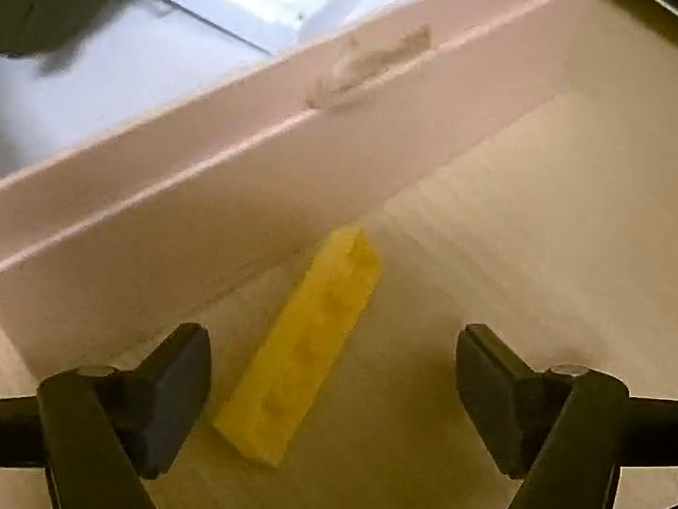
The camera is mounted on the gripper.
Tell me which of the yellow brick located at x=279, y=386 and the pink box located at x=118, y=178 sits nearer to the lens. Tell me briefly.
The pink box, I think.
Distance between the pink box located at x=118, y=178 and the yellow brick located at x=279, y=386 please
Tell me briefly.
Best guess: 6.0 centimeters.
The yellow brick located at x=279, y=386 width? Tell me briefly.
It's about 1.7 centimeters across.
